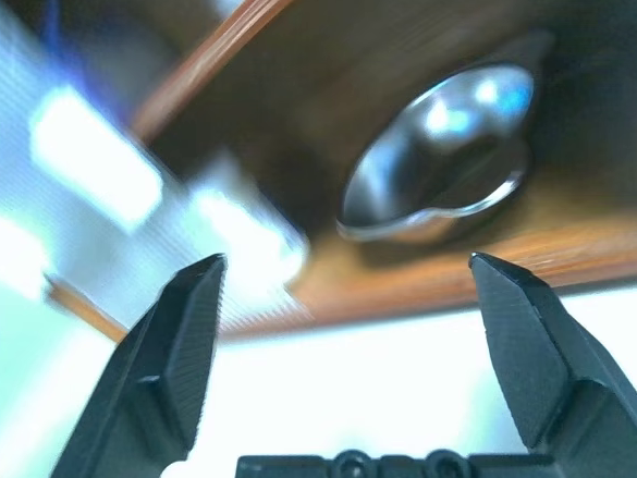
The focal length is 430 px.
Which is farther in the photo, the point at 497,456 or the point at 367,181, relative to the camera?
the point at 367,181

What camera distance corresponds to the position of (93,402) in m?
0.07

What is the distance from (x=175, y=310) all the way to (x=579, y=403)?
0.234ft

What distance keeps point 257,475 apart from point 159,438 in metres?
0.02

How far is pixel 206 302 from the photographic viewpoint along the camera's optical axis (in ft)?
0.30

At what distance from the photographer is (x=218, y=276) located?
103 mm

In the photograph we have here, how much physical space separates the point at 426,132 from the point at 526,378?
0.659ft

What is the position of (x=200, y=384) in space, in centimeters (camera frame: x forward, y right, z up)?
(8.4, -2.3, -2.9)

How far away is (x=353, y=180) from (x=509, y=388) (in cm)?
20.0

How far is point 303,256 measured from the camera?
0.29 meters

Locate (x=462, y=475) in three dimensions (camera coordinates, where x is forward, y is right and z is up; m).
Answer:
(0.063, 0.021, -0.035)

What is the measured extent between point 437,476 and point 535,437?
2.5 centimetres

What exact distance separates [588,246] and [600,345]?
0.14m

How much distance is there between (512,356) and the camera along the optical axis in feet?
0.29

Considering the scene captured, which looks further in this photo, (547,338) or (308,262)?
(308,262)

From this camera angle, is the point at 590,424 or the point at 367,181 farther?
the point at 367,181

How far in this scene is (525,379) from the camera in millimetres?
81

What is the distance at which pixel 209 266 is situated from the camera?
0.328 feet

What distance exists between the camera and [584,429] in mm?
70

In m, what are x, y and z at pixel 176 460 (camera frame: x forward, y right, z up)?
(0.076, -0.026, -0.040)

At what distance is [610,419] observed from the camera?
6.5cm
